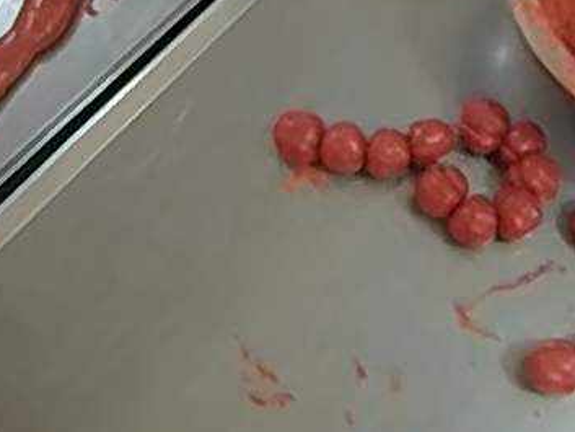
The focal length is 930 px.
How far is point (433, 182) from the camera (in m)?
0.669
